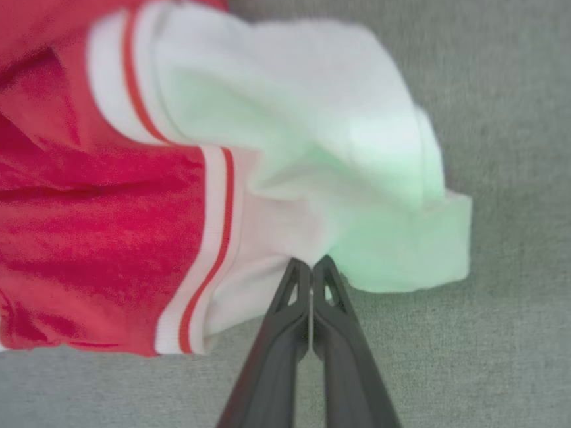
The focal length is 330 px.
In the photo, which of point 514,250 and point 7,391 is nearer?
point 514,250

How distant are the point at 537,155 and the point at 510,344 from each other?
79 millimetres

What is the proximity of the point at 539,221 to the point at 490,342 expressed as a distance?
0.055m

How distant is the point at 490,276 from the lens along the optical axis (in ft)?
0.421

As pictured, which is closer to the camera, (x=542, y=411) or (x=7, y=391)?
(x=542, y=411)

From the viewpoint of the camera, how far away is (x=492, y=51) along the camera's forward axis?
11.7 cm

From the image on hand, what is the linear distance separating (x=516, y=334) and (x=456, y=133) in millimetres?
88

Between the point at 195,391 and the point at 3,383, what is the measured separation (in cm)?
11.7

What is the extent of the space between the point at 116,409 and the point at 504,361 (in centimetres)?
18.9

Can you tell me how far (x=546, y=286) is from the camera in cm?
12.5

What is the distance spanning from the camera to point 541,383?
5.06 inches

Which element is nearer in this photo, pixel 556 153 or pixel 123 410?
pixel 556 153

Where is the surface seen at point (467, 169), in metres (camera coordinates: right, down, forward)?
(0.071, -0.017, 0.122)

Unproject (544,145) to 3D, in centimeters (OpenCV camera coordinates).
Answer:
(10.1, -2.7, 11.8)

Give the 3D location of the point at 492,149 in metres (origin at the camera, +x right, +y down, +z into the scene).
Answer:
(0.081, -0.025, 0.120)

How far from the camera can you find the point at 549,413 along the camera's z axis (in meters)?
0.129

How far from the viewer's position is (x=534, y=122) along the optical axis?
0.385 ft

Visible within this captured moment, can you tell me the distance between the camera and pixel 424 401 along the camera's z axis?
0.462 ft

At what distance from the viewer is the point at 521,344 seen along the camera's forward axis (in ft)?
0.425

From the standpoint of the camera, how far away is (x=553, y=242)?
0.122 metres
